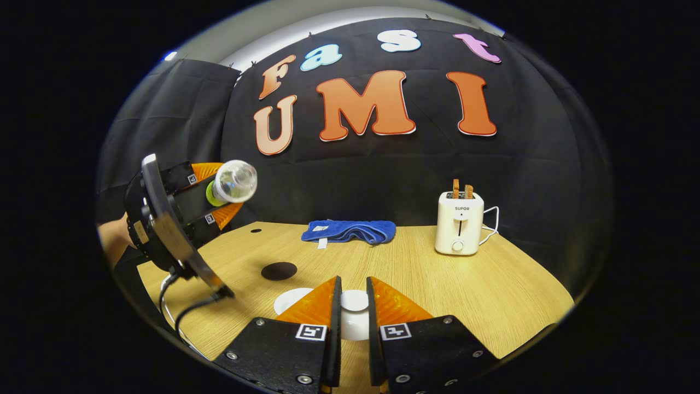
The scene depth at the teacup lid @ <354, 300> is 0.11 metres.
In camera coordinates, the spot at pixel <304, 144> has a depth of 0.67 metres.
A straight line from the tabletop @ <437, 279> to the teacup lid @ <354, 300> would be 0.27 metres long.
By my estimate, the tabletop @ <437, 279> is 0.29 metres from the camera.
The spot at pixel <356, 92> lies at roughly 0.55 metres from the camera.
The scene depth at the spot at pixel <408, 171> is 0.57 metres.
